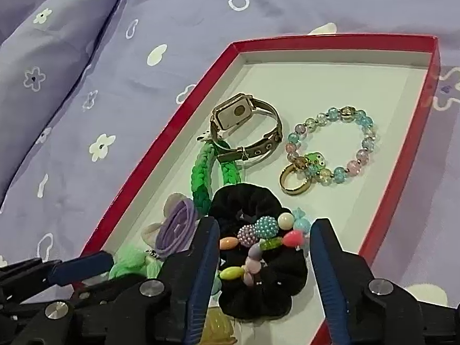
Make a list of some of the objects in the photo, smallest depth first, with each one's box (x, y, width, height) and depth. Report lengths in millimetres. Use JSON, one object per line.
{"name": "black scrunchie", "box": [219, 246, 88, 75], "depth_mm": 161}
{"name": "colorful beaded bracelet", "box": [212, 208, 99, 86], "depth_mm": 176}
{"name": "black scrunchie", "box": [209, 183, 81, 54], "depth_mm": 203}
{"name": "colorful beaded bracelet", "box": [279, 106, 97, 89], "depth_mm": 209}
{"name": "purple hair tie", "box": [155, 198, 42, 61], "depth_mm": 228}
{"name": "green braided bracelet", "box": [191, 141, 50, 75], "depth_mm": 256}
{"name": "brown strap wristwatch", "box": [210, 94, 73, 69], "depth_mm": 276}

